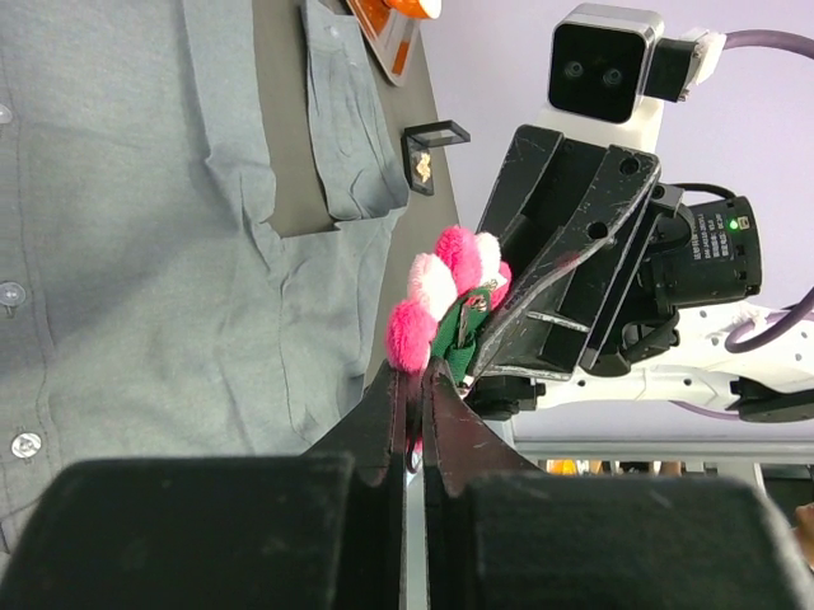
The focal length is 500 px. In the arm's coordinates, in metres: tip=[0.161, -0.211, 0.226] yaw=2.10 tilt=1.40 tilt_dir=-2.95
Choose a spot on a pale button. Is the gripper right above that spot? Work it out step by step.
Pale button: pixel (27, 444)
Going straight down, the gripper lands at: (43, 407)
Error right in the image: about -0.001 m
Error up in the image: about -0.017 m
Image right, in the arm's axes = (cos(yaw), sin(yaw)) = (cos(2.10), sin(2.10)) = (-0.505, 0.863)
Image up, in the arm's axes = (-sin(yaw), cos(yaw)) = (-0.863, -0.505)
Move = error right * image right + error up * image up = -0.001 * (-0.505, 0.863) + (-0.017) * (-0.863, -0.505) = (0.015, 0.008) m
Target = tip + move = (0.161, -0.211) + (0.015, 0.008) = (0.176, -0.203) m
Length of the move = sqrt(0.015^2 + 0.008^2) = 0.017 m
Lined up (within 0.02 m)? 0.017 < 0.02, so yes
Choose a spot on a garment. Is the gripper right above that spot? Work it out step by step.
Garment: pixel (173, 329)
Going straight down, the gripper lands at: (43, 407)
Error right in the image: about 0.060 m
Error up in the image: about 0.054 m
Image right, in the arm's axes = (cos(yaw), sin(yaw)) = (cos(2.10), sin(2.10)) = (-0.505, 0.863)
Image up, in the arm's axes = (-sin(yaw), cos(yaw)) = (-0.863, -0.505)
Move = error right * image right + error up * image up = 0.060 * (-0.505, 0.863) + 0.054 * (-0.863, -0.505) = (-0.077, 0.025) m
Target = tip + move = (0.161, -0.211) + (-0.077, 0.025) = (0.084, -0.186) m
Length of the move = sqrt((-0.077)^2 + 0.025^2) = 0.081 m
Lined up (within 0.02 m)? 0.081 >= 0.02, so no
